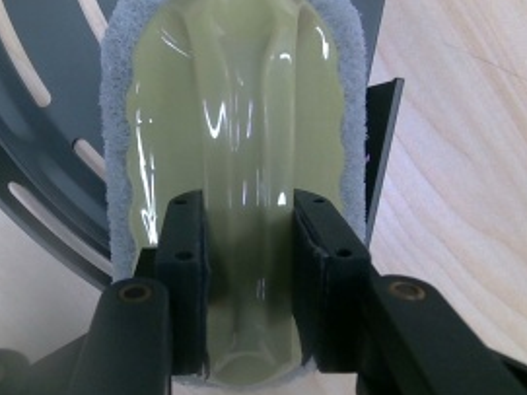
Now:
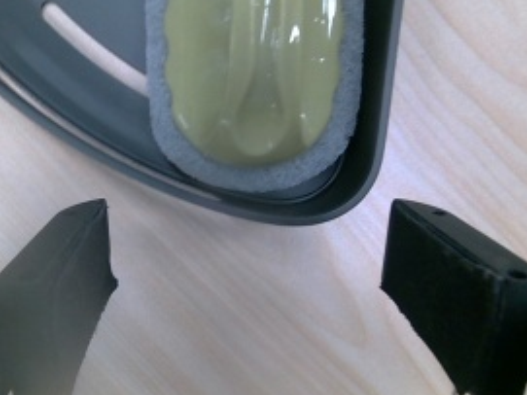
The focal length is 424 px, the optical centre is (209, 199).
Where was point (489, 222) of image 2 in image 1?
hidden
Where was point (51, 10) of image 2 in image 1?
[81, 145]
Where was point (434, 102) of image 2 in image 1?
[407, 240]
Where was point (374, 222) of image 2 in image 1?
hidden
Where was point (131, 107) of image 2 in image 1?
hidden
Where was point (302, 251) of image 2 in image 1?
hidden
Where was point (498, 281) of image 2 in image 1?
on the gripper
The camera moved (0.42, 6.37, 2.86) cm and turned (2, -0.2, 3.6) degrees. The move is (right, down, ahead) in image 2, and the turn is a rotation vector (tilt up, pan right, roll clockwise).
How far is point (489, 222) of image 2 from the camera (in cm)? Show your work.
In image 1: hidden, so can't triangulate
Depth ≈ 19.0 cm
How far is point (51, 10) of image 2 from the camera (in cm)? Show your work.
In image 1: (81, 145)
Lens distortion: small
Corrected for the turn = (81, 145) rotated by (-2, 0.2, -3.6) degrees = (80, 168)
Shift in y = 168 − 10 = 158 px
Pixels from centre = 168 − 199 = -31 px
Depth = (focal length × move down − pixels from centre × move ahead) / shift = (424 × 6.37 − (-31) × 2.86) / 158 = (2700.88 − (-88.66)) / 158 = 2789.54 / 158 = 17.7 cm
